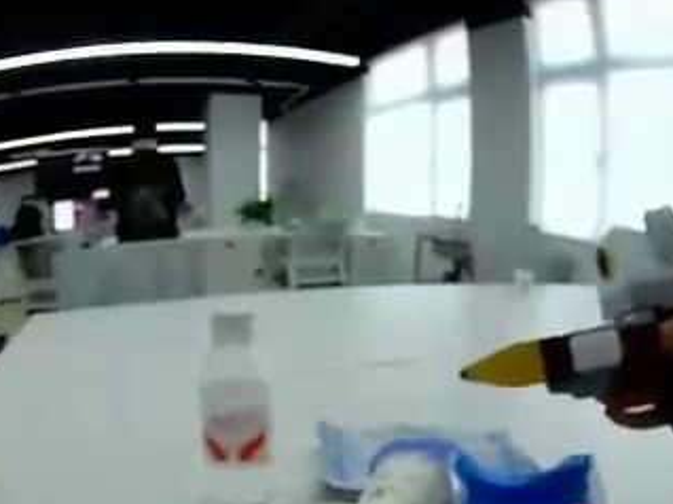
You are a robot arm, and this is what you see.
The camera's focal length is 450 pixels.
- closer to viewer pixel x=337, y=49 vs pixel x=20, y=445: Pixel x=20, y=445.
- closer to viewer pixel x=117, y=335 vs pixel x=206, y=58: Pixel x=117, y=335.
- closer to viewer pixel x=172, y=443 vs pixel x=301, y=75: Pixel x=172, y=443.
